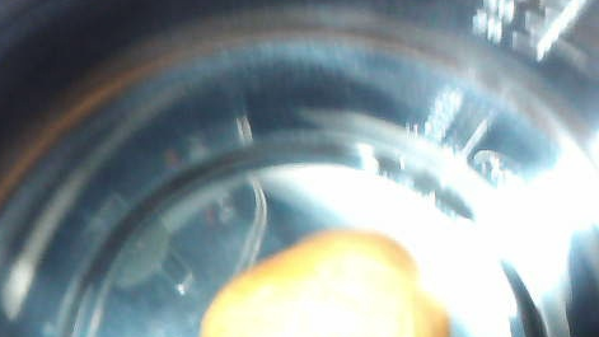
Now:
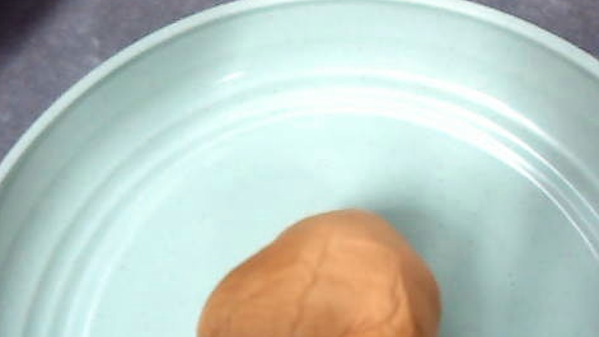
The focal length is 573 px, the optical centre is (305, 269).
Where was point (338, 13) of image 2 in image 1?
out of view
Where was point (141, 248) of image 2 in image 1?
out of view
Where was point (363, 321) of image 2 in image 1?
moved
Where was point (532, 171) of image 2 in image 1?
out of view
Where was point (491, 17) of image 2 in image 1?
out of view
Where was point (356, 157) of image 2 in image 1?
out of view
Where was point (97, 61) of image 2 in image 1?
out of view
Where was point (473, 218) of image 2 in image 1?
out of view
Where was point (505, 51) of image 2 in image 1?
out of view
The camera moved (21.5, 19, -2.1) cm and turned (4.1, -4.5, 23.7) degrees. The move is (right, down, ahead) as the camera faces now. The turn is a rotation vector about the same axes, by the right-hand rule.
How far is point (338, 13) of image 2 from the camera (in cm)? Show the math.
In image 1: out of view, so can't triangulate
Estimated depth ≈ 14.4 cm
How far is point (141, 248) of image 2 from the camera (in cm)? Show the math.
In image 1: out of view, so can't triangulate
Estimated depth ≈ 16.2 cm
